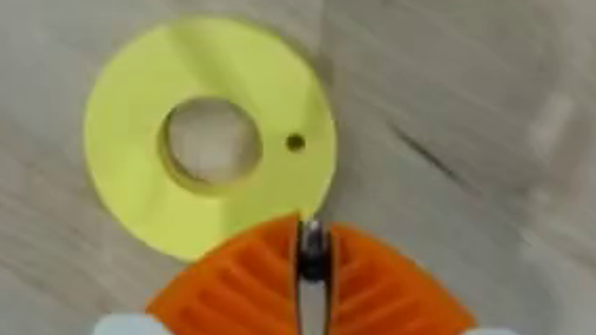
viewer distance to the spot at (571, 173) (millimetres) = 301
viewer distance to the spot at (557, 291) (millimetres) = 315
viewer distance to the spot at (36, 224) (millimetres) = 306
viewer distance to the spot at (359, 106) (millimetres) = 294
viewer distance to the spot at (359, 41) (millimetres) = 287
viewer distance to the spot at (508, 314) (millimetres) = 318
the spot at (472, 26) camera range (millimetres) = 286
the spot at (472, 26) distance from the spot at (36, 224) (millimetres) = 185
